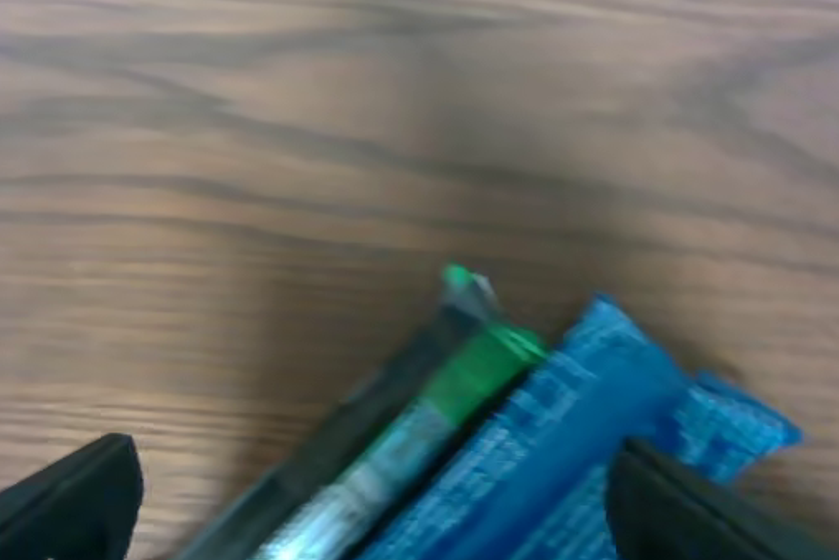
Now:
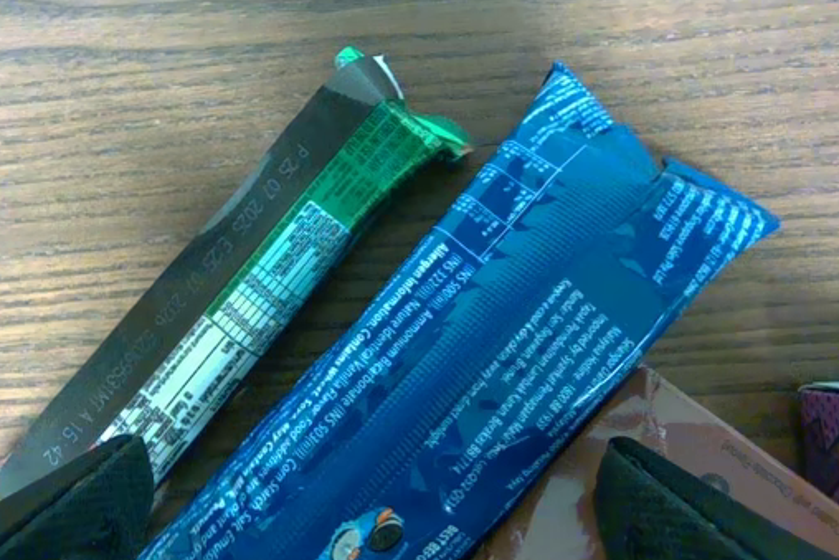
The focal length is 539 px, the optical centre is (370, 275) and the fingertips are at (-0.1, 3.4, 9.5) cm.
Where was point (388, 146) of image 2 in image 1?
[488, 357]
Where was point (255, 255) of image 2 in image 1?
[376, 442]
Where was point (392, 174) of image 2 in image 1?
[489, 380]
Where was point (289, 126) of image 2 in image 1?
[411, 331]
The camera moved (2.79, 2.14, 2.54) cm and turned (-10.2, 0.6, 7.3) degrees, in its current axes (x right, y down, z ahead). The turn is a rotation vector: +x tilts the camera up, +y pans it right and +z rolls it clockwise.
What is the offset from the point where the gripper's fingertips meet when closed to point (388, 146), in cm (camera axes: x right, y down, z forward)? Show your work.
Same point in image 1: (488, 357)
Lens distortion: small
Corrected for the turn = (488, 357) rotated by (10.2, -0.6, -7.3) degrees = (484, 246)
Shift in y = 246 - 146 = 100 px
Pixels from centre = 246 - 275 = -29 px
Depth = (focal length · move down - pixels from centre · move ahead) / shift = (539 · 2.14 - (-29) · 2.54) / 100 = (1153.46 - (-73.66)) / 100 = 1227.12 / 100 = 12.3 cm
Right of the camera = (x - centre x) · depth / focal length = (388 - 370) · 12.3 / 539 = 0.4 cm
Down from the camera = (y - centre y) · depth / focal length = (146 - 275) · 12.3 / 539 = -2.9 cm
From the fingertips = (right, down, depth) - fingertips = (0.4, -2.9, 12.3) - (-0.1, 3.4, 9.5) = (0.5, -6.3, 2.8) cm
Between the fingers? no
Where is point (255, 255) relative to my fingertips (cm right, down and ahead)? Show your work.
Same point in image 1: (376, 442)
Lens distortion: small
Corrected for the turn = (376, 442) rotated by (10.2, -0.6, -7.3) degrees = (385, 340)
Shift in x = 385 - 255 = 130 px
Pixels from centre = 385 - 370 = 15 px
Depth = (focal length · move right - pixels from centre · move ahead) / shift = (539 · 2.79 - 15 · 2.54) / 130 = (1503.81 - 38.1) / 130 = 1465.71 / 130 = 11.3 cm
Right of the camera = (x - centre x) · depth / focal length = (255 - 370) · 11.3 / 539 = -2.4 cm
Down from the camera = (y - centre y) · depth / focal length = (255 - 275) · 11.3 / 539 = -0.4 cm
From the fingertips = (right, down, depth) - fingertips = (-2.4, -0.4, 11.3) - (-0.1, 3.4, 9.5) = (-2.3, -3.8, 1.8) cm
Between the fingers? no
